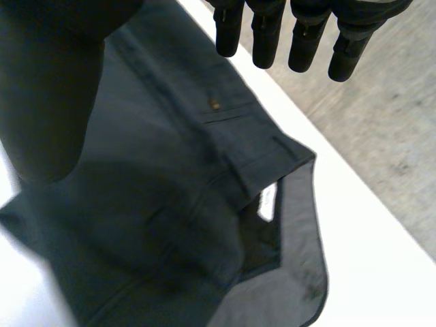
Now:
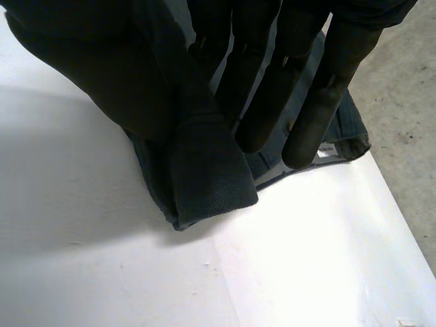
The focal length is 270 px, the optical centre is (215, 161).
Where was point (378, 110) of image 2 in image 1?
[363, 147]
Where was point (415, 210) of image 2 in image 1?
[434, 245]
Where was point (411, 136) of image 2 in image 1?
[404, 168]
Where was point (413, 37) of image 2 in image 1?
[374, 70]
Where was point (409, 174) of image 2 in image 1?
[416, 208]
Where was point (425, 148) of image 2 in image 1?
[423, 178]
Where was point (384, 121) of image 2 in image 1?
[373, 157]
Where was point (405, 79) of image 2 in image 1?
[380, 112]
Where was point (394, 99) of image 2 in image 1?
[375, 133]
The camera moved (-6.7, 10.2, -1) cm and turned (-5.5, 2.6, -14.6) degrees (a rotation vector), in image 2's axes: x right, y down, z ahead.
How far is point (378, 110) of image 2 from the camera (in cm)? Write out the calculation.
In image 1: (363, 147)
Lens distortion: small
With the camera's turn undone = (363, 147) rotated by (5.5, -2.6, 14.6) degrees = (350, 157)
Parallax in y = 157 - 110 = 47 px
Pixels from centre = 157 - 161 = -4 px
Depth = (focal length * move down - pixels from centre * move ahead) / parallax = (270 * 10.2 - (-4) * (-1)) / 47 = (2754 - 4) / 47 = 2750 / 47 = 58.5 cm
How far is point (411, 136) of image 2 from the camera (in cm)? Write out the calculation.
In image 1: (404, 168)
Lens distortion: small
With the camera's turn undone = (404, 168) rotated by (5.5, -2.6, 14.6) degrees = (381, 187)
Parallax in y = 187 - 136 = 51 px
Pixels from centre = 187 - 161 = 26 px
Depth = (focal length * move down - pixels from centre * move ahead) / parallax = (270 * 10.2 - 26 * (-1)) / 51 = (2754 - (-26)) / 51 = 2780 / 51 = 54.5 cm
